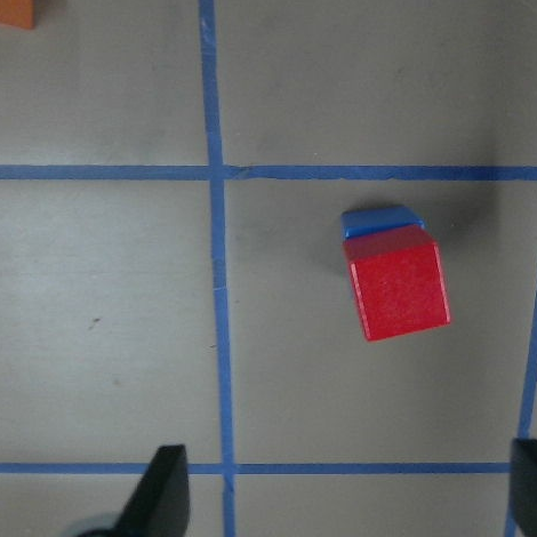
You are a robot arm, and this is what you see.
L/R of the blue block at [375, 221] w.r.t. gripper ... Right.
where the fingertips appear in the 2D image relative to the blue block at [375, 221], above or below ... Below.
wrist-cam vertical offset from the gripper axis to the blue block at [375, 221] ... 0.07 m up.
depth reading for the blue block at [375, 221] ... 0.34 m.
